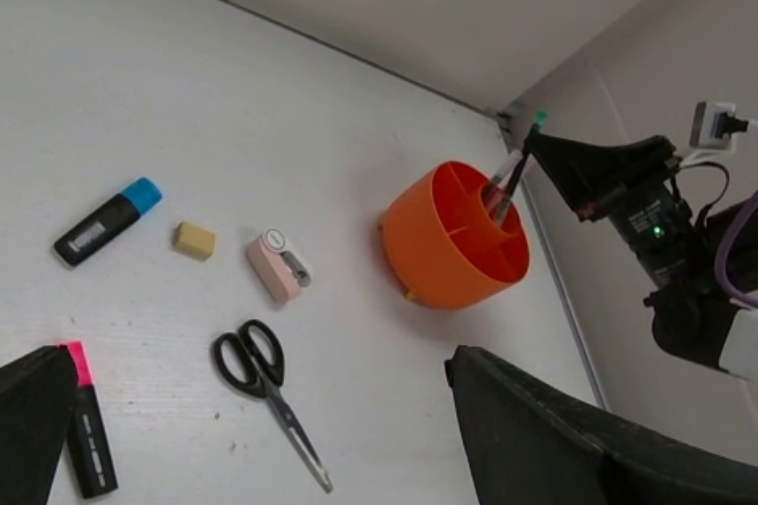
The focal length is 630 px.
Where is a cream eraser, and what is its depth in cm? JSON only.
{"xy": [194, 241], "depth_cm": 53.7}
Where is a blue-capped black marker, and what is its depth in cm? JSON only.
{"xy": [133, 200], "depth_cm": 51.4}
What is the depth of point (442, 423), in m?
0.634
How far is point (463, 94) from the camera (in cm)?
98.5
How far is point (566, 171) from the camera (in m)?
0.602
